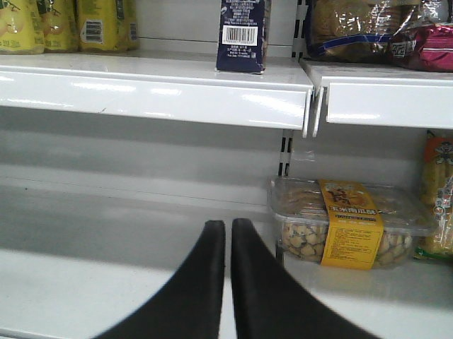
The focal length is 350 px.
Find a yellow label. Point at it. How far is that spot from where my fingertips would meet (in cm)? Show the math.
Where the fingertips would meet: at (226, 244), depth ≈ 12.0 cm
Yellow label: at (356, 225), depth ≈ 48.8 cm
Ahead = object depth − fingertip depth = 48.8 − 12.0 = 36.8 cm
Right of the fingertips ≈ 17.9 cm
Down from the fingertips ≈ 6.5 cm
Straight-line distance = √(ahead² + right² + down²) = √(36.8² + 17.9² + 6.5²) = 41.4 cm
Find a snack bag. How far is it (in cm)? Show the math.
Position in the image: (351, 31)
Edge pixels: (305, 31), (396, 31)
Size in pixels = 396 − 305 = 91 px
True size ≈ 11.8 cm
Distance = focal length × true size ÷ size in pixels = 350 × 11.8 ÷ 91 = 45.4 cm
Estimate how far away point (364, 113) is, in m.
0.244
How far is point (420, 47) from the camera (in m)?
0.324
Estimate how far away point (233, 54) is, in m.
0.314
